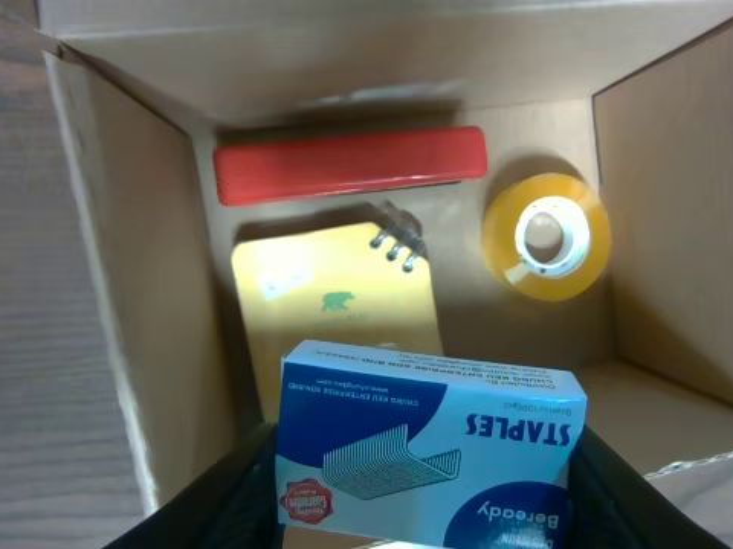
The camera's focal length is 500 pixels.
1. Out of the spot at pixel 199,362 and the spot at pixel 353,208, which one is the farther away?
spot at pixel 353,208
2. Estimate the camera's range to the spot at pixel 420,134. Give it in mm. Digits only.
183
3. Could you check if the spot at pixel 191,67 is closer to the camera than 87 millimeters?
no
4. Find the depth of the spot at pixel 202,102. Give it in mm. Digits only.
171
5. Guess how far the spot at pixel 71,252 is from the lens. Give it in mm. Digits only.
213
6. Please report the distance between the lens and the spot at pixel 686,134. Give it in mm. Digits only.
168
7. Estimate, in the real 3D scene, the distance from the spot at pixel 686,134 to the spot at pixel 71,252. Give it in mm. Digits only.
243
8. Distance from the spot at pixel 353,208 to the spot at pixel 199,362 (mm)? Digits only.
90
